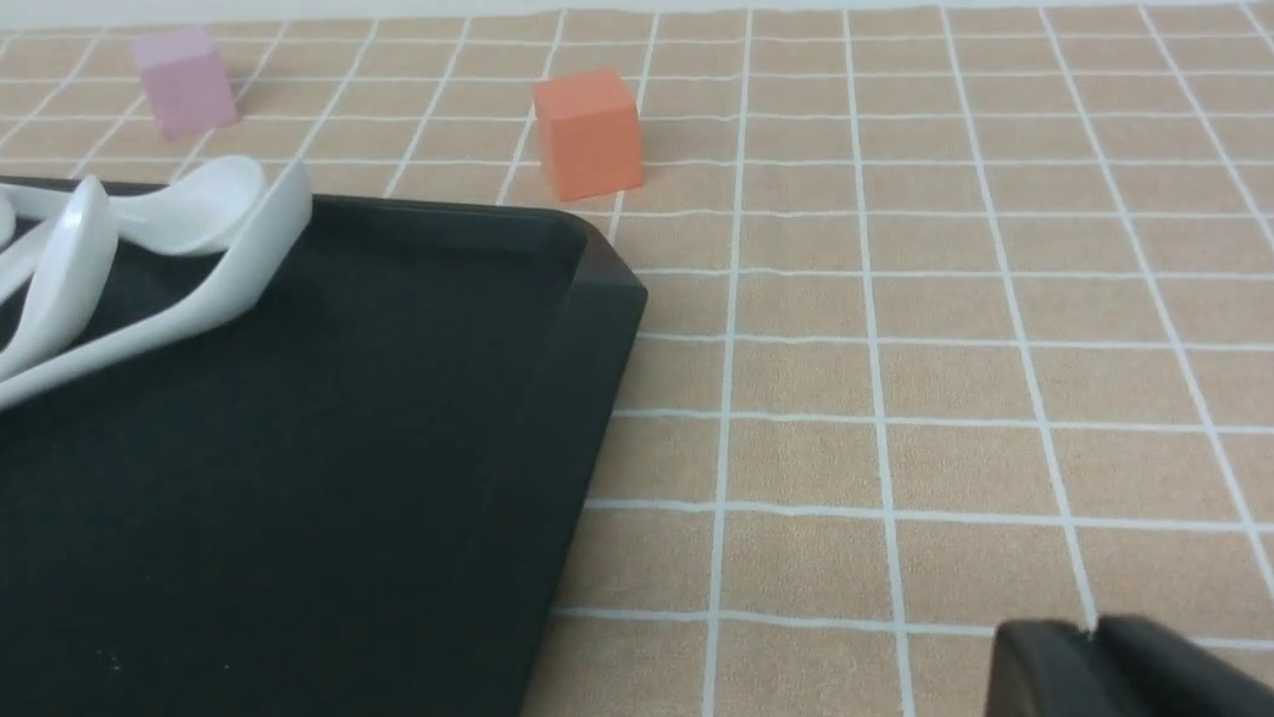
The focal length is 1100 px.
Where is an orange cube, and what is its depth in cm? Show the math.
Location: (588, 133)
Edges: (578, 73), (600, 195)
Size in the image = √((600 − 578)² + (195 − 73)²) = 124 px
Physical size ≈ 4.9 cm
Distance from the camera = focal length × physical size ÷ size in the image = 1100 × 4.9 ÷ 124 = 43.5 cm
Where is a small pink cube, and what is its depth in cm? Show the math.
Location: (185, 79)
Edges: (170, 33), (200, 132)
Size in the image = √((200 − 170)² + (132 − 33)²) = 103 px
Physical size ≈ 4.4 cm
Distance from the camera = focal length × physical size ÷ size in the image = 1100 × 4.4 ÷ 103 = 47.0 cm
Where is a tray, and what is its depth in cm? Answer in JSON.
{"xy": [196, 589], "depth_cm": 30.9}
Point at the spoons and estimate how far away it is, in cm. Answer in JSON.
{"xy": [50, 285], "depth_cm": 38.0}
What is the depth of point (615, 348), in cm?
33.8
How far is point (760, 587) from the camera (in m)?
0.30
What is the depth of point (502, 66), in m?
0.53
